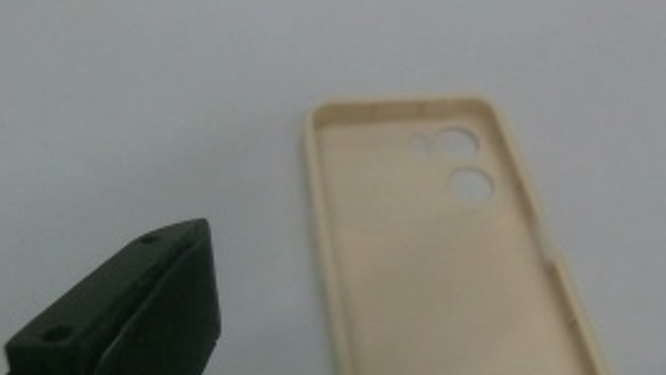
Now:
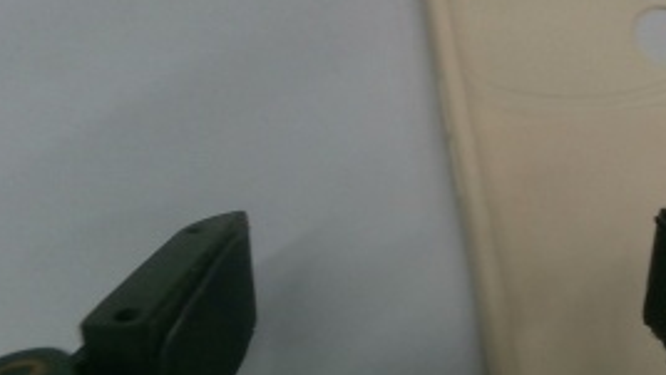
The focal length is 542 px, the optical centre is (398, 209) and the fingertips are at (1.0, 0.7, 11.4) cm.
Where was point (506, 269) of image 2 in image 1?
[355, 335]
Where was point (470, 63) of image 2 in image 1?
[334, 200]
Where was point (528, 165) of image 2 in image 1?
[373, 264]
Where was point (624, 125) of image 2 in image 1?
[443, 239]
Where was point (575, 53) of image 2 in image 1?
[408, 195]
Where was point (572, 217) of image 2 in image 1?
[406, 299]
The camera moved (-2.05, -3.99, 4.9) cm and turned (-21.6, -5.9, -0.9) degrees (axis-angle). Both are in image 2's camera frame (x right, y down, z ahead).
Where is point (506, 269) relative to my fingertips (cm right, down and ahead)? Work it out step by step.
Match in image 1: (355, 335)
Lens distortion: small
Corrected for the turn = (355, 335) rotated by (21.6, 5.9, 0.9) degrees = (411, 127)
Shift in y = 127 - 269 = -142 px
Pixels from centre = 127 - 209 = -82 px
Depth = (focal length * move down - pixels from centre * move ahead) / shift = (542 * (-3.99) - (-82) * 4.9) / (-142) = (-2162.58 - (-401.8)) / (-142) = -1760.78 / (-142) = 12.4 cm
Right of the camera = (x - centre x) * depth / focal length = (506 - 398) * 12.4 / 542 = 2.5 cm
Down from the camera = (y - centre y) * depth / focal length = (269 - 209) * 12.4 / 542 = 1.4 cm
Offset = (right, down, depth) - fingertips = (2.5, 1.4, 12.4) - (1.0, 0.7, 11.4) = (1.5, 0.7, 1.0) cm
Would closing now pinch that exact spot? maybe
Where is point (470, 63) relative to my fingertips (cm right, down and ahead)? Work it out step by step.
Match in image 1: (334, 200)
Lens distortion: small
Corrected for the turn = (334, 200) rotated by (21.6, 5.9, 0.9) degrees = (390, -16)
Shift in x = 390 - 470 = -80 px
Pixels from centre = 390 - 398 = -8 px
Depth = (focal length * move right - pixels from centre * move ahead) / shift = (542 * (-2.05) - (-8) * 4.9) / (-80) = (-1111.1 - (-39.2)) / (-80) = -1071.9 / (-80) = 13.4 cm
Right of the camera = (x - centre x) * depth / focal length = (470 - 398) * 13.4 / 542 = 1.8 cm
Down from the camera = (y - centre y) * depth / focal length = (63 - 209) * 13.4 / 542 = -3.6 cm
Offset = (right, down, depth) - fingertips = (1.8, -3.6, 13.4) - (1.0, 0.7, 11.4) = (0.8, -4.3, 2.0) cm
Would closing now pinch that exact spot? no
